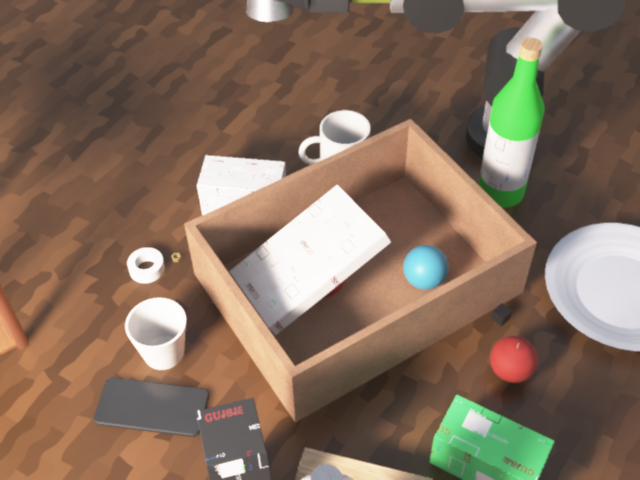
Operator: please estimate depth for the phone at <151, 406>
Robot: approximately 121 cm
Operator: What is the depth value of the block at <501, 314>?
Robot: approximately 128 cm
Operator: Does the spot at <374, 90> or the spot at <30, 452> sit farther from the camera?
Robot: the spot at <374, 90>
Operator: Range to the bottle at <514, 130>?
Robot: approximately 131 cm
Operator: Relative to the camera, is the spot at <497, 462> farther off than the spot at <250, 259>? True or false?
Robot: false
